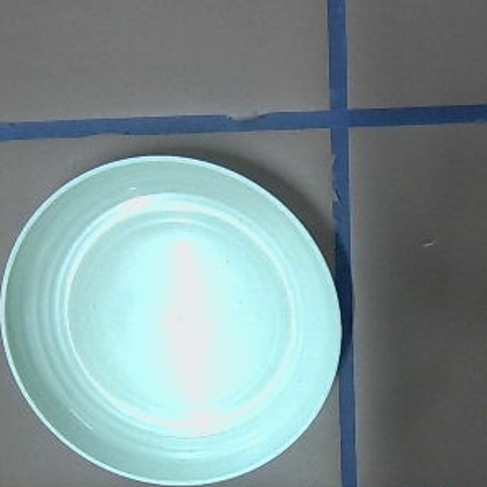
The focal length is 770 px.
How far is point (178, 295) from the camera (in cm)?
46.1
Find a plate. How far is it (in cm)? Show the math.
Position in the image: (168, 308)
Edge pixels: (0, 320), (339, 320)
Size in the image = 339 − 0 = 339 px
Actual size ≈ 19.8 cm
Depth = focal length × actual size ÷ size in the image = 770 × 19.8 ÷ 339 = 45.0 cm
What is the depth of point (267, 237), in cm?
44.4
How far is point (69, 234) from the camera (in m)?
0.447
